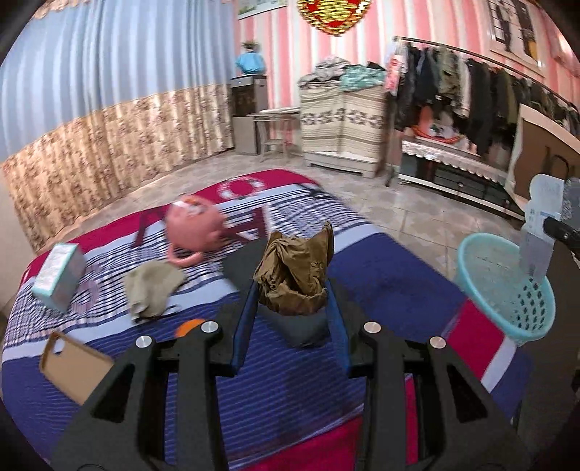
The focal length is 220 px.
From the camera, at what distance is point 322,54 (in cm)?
182.7

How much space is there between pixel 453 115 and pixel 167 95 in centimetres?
285.1

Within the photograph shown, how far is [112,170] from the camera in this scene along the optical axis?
63.70 inches

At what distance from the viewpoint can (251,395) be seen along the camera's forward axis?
147mm

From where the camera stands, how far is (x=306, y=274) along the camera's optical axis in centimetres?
11.5

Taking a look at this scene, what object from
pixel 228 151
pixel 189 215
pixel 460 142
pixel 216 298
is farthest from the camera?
pixel 228 151

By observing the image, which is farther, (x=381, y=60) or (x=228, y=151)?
(x=228, y=151)

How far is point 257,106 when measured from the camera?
231.6 centimetres

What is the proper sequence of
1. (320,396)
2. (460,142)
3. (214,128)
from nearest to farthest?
(320,396) → (460,142) → (214,128)

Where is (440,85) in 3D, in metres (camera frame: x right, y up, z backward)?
(1.140, 1.093, -1.128)

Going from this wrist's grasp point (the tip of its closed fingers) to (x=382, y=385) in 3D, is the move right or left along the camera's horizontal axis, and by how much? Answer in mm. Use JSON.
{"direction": "right", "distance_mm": 25}

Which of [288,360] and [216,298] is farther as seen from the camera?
[216,298]

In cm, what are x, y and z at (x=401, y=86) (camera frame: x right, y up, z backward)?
(84.7, 109.4, -127.7)

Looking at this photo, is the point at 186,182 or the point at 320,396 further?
the point at 186,182

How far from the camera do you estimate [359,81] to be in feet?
4.685

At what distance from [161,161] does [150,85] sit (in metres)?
0.880

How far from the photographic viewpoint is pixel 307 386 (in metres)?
0.153

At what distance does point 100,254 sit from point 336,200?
0.439 meters

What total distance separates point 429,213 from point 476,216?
0.510m

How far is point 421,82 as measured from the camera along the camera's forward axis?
1.162 metres

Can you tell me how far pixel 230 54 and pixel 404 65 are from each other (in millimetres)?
2170

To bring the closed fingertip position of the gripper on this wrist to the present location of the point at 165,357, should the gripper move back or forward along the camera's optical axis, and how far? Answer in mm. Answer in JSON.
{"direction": "back", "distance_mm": 72}

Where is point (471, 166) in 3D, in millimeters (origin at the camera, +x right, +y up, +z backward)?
(1492, 531, -1337)

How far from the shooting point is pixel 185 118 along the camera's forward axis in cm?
212.8

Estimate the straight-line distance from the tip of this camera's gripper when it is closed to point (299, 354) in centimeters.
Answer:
9.1

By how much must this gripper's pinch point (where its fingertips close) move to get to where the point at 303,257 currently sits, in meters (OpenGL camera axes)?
(0.007, 0.021, 0.015)

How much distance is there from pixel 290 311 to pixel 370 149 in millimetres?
1905
